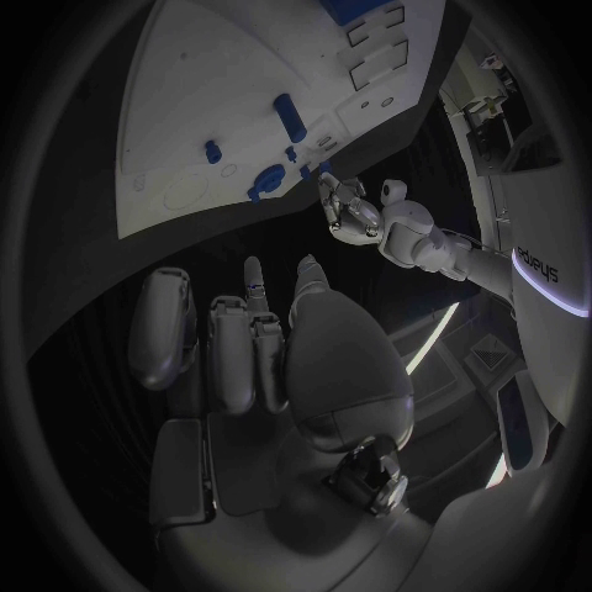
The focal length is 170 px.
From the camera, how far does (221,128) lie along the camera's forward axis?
0.12m

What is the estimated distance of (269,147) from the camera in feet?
0.69

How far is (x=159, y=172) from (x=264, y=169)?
19.5cm

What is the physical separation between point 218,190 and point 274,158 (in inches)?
4.23

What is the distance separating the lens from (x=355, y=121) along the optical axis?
0.770 ft

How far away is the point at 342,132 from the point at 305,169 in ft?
0.38

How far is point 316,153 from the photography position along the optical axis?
0.31 meters

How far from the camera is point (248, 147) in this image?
0.586 ft

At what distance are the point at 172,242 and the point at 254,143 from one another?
0.882 feet

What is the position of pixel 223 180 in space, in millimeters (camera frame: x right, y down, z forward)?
(-109, -149, 233)

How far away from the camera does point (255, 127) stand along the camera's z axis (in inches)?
5.79

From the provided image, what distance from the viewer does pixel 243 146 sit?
16.9cm

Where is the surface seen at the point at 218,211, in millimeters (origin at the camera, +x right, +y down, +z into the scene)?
(-170, -159, 353)

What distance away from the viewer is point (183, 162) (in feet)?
0.41

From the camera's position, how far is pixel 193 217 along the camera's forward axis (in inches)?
11.58

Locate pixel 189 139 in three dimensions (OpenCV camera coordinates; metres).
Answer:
(-0.092, -0.112, 0.108)

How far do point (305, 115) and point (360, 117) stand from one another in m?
0.14
